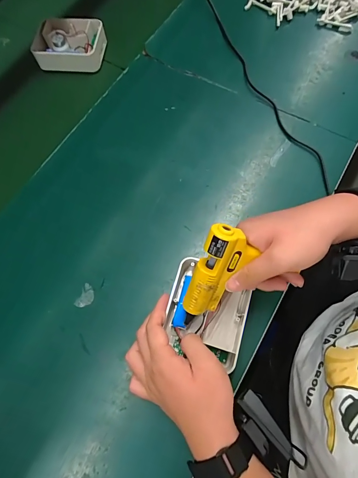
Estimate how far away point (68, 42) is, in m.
0.572
